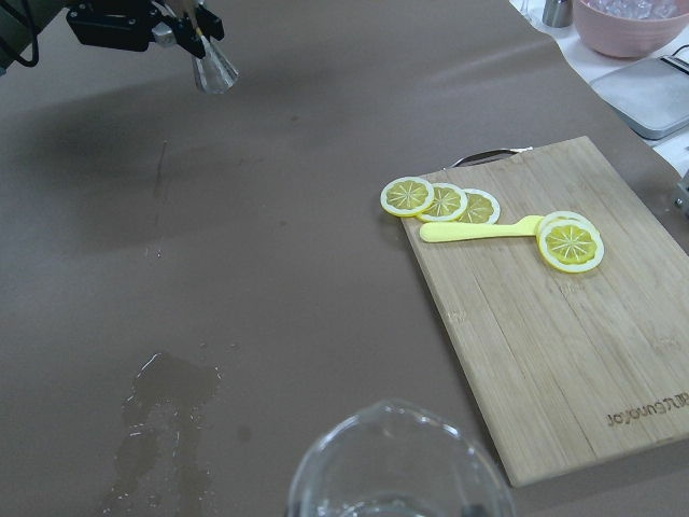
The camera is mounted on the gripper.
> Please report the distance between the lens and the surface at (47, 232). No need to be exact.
590 mm.
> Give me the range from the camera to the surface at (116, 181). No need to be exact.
633 mm.
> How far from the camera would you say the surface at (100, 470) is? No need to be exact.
413 mm.
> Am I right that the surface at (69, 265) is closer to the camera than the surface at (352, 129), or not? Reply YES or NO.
YES.
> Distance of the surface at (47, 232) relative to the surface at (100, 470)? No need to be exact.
311 mm.
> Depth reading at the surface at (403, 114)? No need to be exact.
659 mm.
